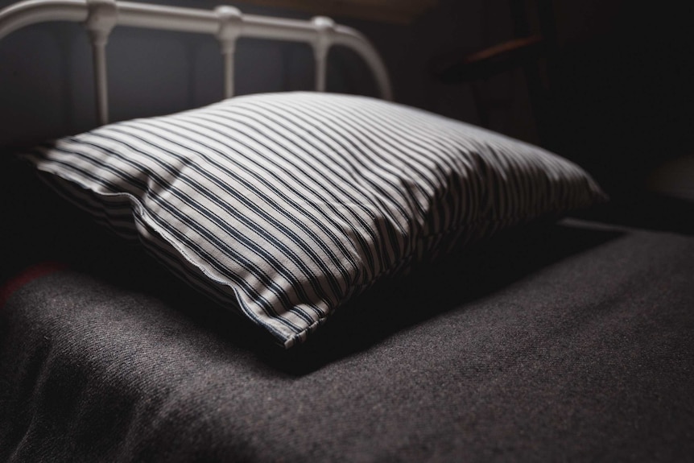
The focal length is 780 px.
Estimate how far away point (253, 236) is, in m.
0.851
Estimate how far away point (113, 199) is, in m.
0.920
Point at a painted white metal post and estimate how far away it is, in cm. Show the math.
Position in the image: (229, 42)
Edges: (228, 97), (229, 6)
Span in pixels = √((229 − 228)² + (97 − 6)²) = 91 px
True span ≈ 15.1 cm
Distance from the camera = focal length × true span / span in pixels = 780 × 15.1 / 91 = 129.4 cm
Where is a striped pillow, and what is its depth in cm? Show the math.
Position in the image: (307, 193)
Edges: (65, 193), (601, 193)
Span in pixels = 601 − 65 = 536 px
True span ≈ 63.7 cm
Distance from the camera = focal length × true span / span in pixels = 780 × 63.7 / 536 = 92.7 cm
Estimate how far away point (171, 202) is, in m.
0.889
